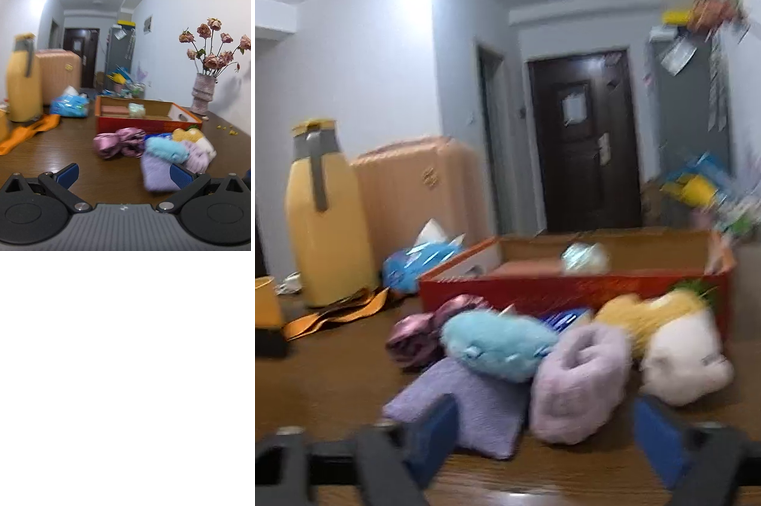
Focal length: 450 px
Distance (pixel (594, 497), the yellow-and-white plush @ (674, 346)): 5.0 in
distance from the light blue plush @ (497, 346) to pixel (736, 219): 79.8 in
further back: pixel (571, 267) or the yellow-and-white plush @ (674, 346): Pixel (571, 267)
